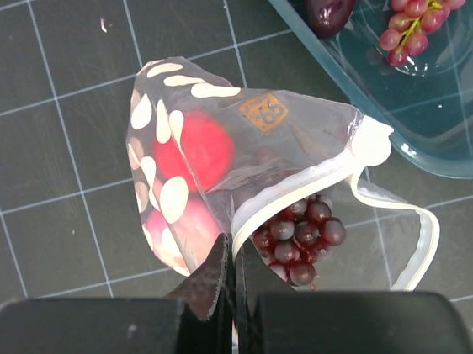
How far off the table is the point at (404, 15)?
3.4 cm.
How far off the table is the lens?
36.0 cm.
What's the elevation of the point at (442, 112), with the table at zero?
0.0 cm.
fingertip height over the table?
21.4 cm.
